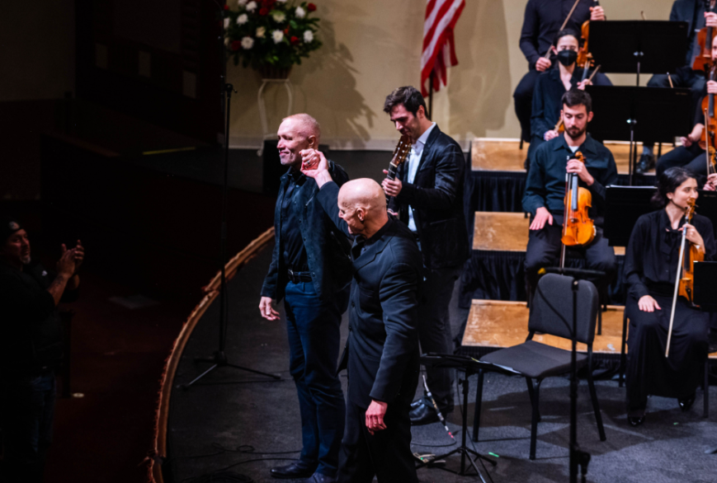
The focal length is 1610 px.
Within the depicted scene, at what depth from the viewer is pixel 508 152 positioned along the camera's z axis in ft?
47.6

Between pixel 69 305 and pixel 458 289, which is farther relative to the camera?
pixel 458 289

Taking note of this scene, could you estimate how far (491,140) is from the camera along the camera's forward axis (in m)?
16.2

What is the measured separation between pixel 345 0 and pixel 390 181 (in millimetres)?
10769

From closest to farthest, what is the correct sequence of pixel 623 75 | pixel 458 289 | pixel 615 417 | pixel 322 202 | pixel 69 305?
1. pixel 69 305
2. pixel 322 202
3. pixel 615 417
4. pixel 458 289
5. pixel 623 75

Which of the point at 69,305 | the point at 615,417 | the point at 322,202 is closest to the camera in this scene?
the point at 69,305

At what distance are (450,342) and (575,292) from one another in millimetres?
3365

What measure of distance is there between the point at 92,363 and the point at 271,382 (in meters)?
3.42

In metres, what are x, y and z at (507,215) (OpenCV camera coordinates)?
(1.20, -0.21, 12.86)

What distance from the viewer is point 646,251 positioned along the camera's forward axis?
8.91 meters

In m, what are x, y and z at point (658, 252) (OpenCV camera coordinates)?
(1.65, 0.06, 8.85)

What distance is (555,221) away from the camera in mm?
10098

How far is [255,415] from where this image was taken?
27.0 ft

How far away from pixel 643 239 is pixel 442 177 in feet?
6.01

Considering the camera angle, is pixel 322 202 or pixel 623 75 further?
pixel 623 75

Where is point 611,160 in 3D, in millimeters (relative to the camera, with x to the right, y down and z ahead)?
(1602, -514, 10158)

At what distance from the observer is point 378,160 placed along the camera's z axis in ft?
54.5

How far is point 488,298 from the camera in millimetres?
11132

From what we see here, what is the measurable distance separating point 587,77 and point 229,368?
416cm

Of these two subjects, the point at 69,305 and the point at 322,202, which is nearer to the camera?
the point at 69,305

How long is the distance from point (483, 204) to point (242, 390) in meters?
4.25

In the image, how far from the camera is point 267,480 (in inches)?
274

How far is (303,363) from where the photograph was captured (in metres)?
6.82
